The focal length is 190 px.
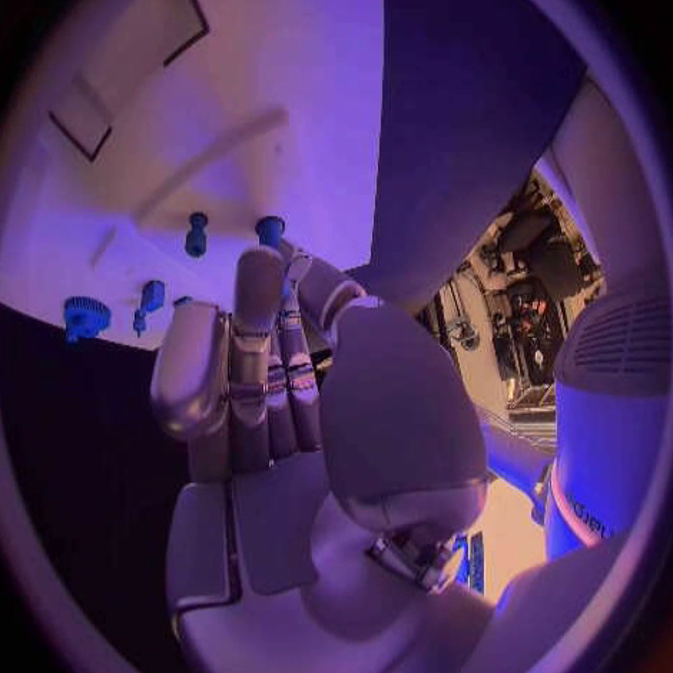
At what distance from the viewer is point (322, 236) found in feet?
0.520

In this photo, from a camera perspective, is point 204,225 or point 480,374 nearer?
point 204,225

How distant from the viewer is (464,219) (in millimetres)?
184

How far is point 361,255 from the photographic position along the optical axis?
0.671 feet

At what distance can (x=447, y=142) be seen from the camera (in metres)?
0.098

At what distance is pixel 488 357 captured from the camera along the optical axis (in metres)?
2.175

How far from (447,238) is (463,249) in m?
0.064

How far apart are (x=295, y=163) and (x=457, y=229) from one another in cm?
20.5

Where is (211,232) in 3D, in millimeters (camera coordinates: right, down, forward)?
(-87, -58, 110)

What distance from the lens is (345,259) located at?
0.202 metres

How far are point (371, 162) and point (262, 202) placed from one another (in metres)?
0.074

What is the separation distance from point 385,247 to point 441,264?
139mm

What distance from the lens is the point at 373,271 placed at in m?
0.247

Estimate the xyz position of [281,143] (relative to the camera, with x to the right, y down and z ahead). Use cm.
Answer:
(-2.8, -8.1, 7.9)

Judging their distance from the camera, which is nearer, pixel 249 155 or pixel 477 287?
pixel 249 155

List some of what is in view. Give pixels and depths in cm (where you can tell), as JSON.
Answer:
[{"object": "gear", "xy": [86, 317]}, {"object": "blue peg", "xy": [269, 228], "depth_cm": 11.5}]

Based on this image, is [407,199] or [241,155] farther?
[407,199]

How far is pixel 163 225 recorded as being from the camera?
0.281 feet
